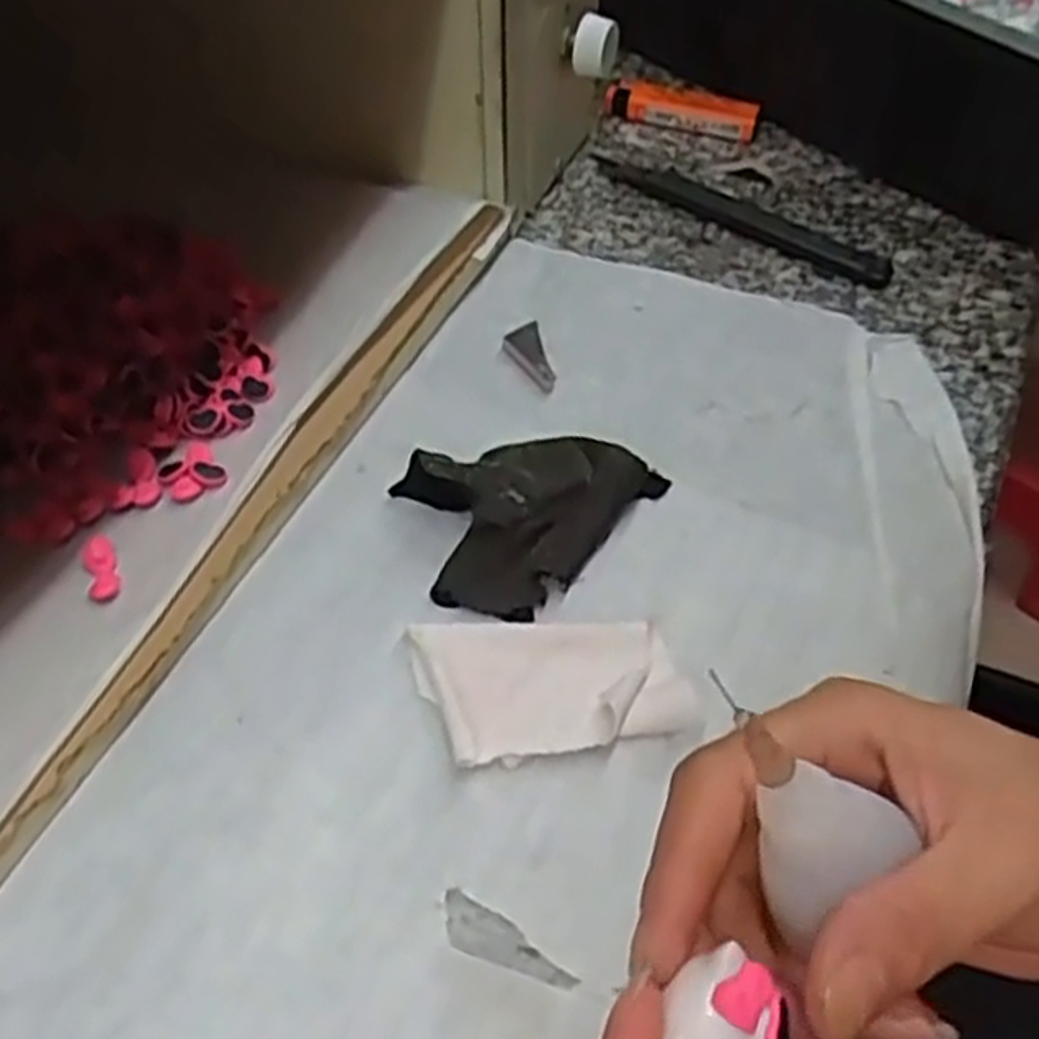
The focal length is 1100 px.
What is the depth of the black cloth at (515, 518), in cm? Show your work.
Edge pixels: (393, 497), (658, 474)
True size ≈ 8.9 cm
Size in the image = √((658 − 393)² + (497 − 474)²) = 266 px
Distance = focal length × true size ÷ size in the image = 1100 × 8.9 ÷ 266 = 36.8 cm
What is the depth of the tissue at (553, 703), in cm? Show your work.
Edge pixels: (423, 696), (693, 684)
True size ≈ 8.2 cm
Size in the image = √((693 − 423)² + (696 − 684)²) = 270 px
Distance = focal length × true size ÷ size in the image = 1100 × 8.2 ÷ 270 = 33.4 cm
